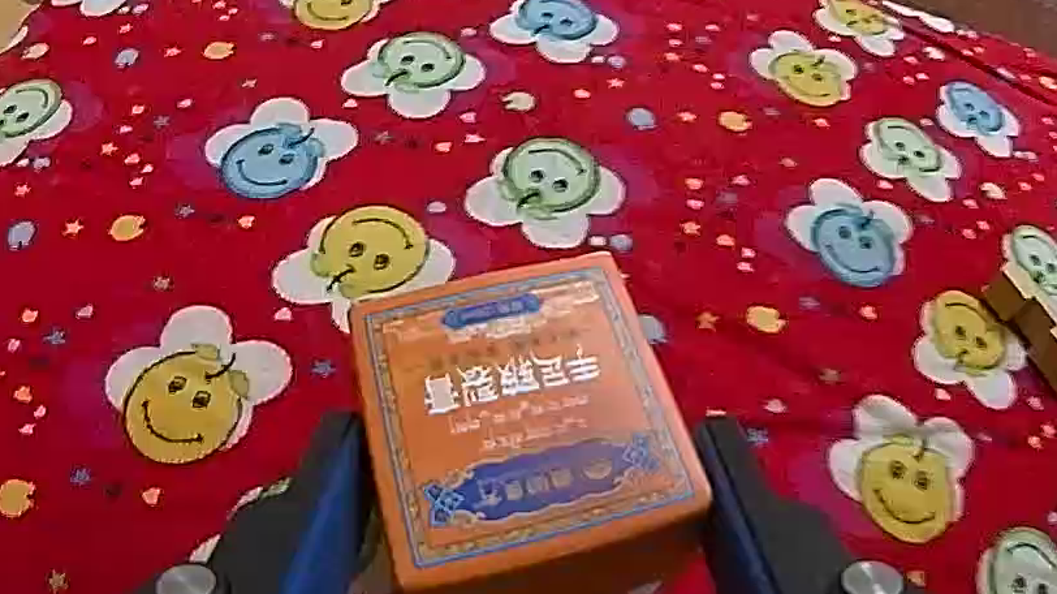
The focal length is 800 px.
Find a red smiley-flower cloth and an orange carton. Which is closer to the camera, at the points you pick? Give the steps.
Red smiley-flower cloth: at (82, 338), depth ~ 15.9 cm
Orange carton: at (538, 472), depth ~ 10.2 cm
Compare the depths: 10.2 < 15.9
Answer: orange carton
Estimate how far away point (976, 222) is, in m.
0.228
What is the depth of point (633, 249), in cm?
20.1
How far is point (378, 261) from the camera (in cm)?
18.8
